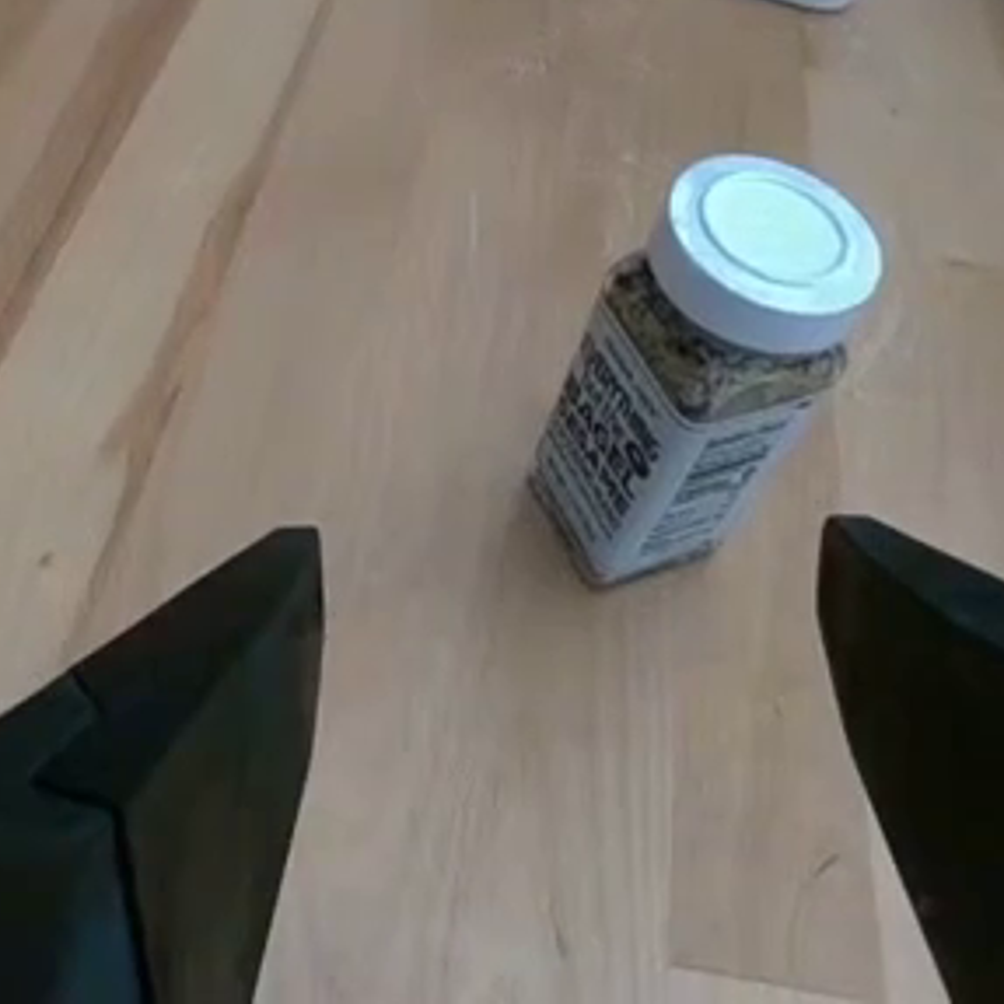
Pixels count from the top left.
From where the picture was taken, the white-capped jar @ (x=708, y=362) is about 22.9 centimeters away.
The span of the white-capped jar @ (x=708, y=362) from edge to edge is 5.2 centimeters.
